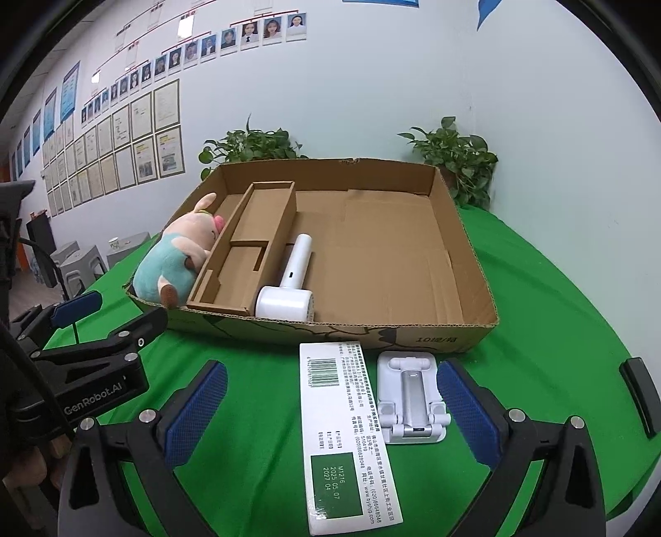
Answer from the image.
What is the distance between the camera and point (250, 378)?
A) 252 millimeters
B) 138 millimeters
A
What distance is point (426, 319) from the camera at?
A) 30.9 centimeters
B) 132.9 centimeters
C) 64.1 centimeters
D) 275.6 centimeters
A
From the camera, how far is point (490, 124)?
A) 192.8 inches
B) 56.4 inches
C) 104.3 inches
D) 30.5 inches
D
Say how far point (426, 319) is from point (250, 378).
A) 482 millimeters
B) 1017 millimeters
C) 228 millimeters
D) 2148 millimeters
C
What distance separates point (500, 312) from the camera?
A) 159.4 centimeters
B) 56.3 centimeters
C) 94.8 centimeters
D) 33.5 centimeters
D
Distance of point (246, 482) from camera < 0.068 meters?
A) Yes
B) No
B
